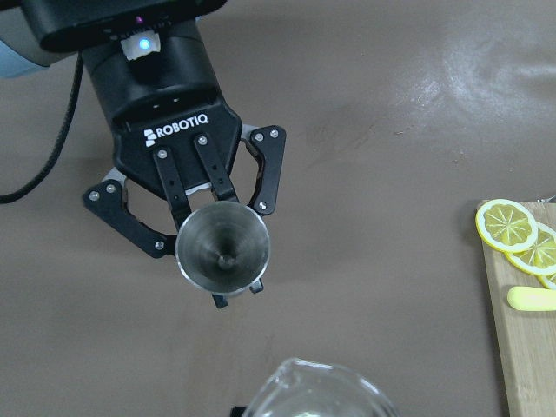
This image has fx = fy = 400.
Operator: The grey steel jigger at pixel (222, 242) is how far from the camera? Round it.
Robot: It's roughly 0.20 m from the lens.
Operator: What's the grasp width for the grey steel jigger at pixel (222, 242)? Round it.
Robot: My estimate is 0.04 m.
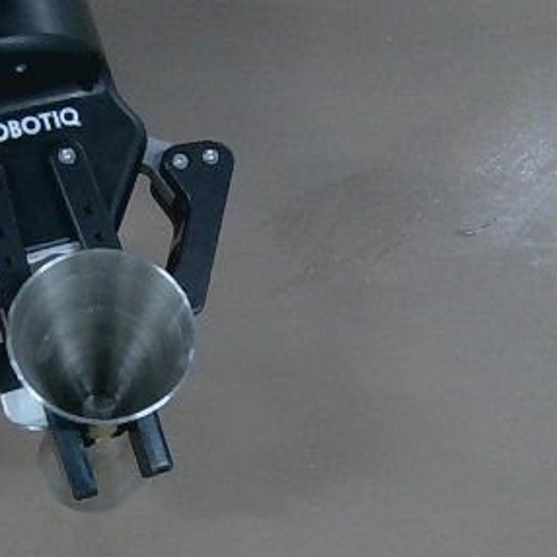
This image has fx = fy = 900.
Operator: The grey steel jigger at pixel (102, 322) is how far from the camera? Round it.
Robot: It's roughly 0.23 m from the lens.
